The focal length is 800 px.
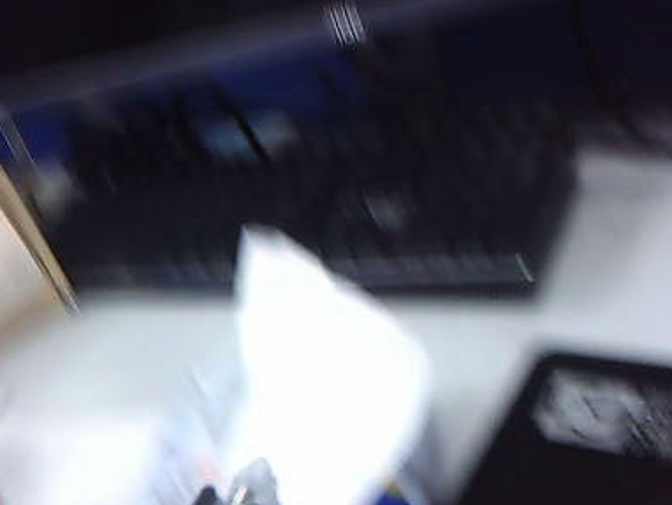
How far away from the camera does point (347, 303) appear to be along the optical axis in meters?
0.292

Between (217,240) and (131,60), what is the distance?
5.60 inches

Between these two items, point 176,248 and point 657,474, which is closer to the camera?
point 657,474

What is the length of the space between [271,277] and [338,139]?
0.279 metres

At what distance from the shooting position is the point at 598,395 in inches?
14.05

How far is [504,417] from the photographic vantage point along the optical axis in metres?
0.363

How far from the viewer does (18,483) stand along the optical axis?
0.427 m

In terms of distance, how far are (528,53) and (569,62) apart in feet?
0.092

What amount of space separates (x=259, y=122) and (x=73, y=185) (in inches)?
7.13

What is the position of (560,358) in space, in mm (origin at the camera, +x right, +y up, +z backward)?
(104, -49, -384)

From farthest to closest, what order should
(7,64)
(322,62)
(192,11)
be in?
(322,62) → (7,64) → (192,11)

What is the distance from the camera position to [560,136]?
47.5 cm

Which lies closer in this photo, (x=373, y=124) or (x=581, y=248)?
(x=581, y=248)

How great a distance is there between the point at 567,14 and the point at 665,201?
14.4cm

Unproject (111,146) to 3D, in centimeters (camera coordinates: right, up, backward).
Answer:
(-20.3, 9.5, -71.0)

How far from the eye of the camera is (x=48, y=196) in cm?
75.9

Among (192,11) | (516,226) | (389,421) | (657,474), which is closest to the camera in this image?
(389,421)

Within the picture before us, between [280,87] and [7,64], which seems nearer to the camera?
[7,64]

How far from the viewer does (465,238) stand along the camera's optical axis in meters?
0.419

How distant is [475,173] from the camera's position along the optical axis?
46.4 cm

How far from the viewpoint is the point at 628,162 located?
0.526 meters

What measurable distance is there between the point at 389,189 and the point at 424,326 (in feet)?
0.319

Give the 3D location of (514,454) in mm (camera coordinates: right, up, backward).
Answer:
(73, -83, -343)
